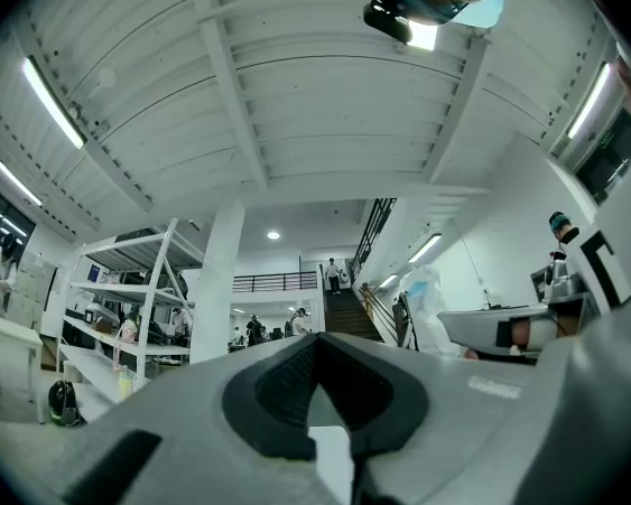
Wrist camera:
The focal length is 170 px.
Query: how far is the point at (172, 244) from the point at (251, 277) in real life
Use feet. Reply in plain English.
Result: Around 19.4 ft, point to point.
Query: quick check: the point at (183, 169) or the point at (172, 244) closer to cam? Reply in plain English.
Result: Should be the point at (172, 244).
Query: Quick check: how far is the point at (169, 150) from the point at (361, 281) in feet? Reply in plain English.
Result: The distance is about 18.8 ft.
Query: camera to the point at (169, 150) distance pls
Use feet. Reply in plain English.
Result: The depth is 4.3 ft.
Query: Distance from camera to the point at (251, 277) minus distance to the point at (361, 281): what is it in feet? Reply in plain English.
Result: The point at (251, 277) sits 3.8 ft further back.
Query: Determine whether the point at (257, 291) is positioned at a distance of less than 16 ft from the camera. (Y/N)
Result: N
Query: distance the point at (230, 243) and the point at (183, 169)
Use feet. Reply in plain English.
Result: That's roughly 3.8 ft.
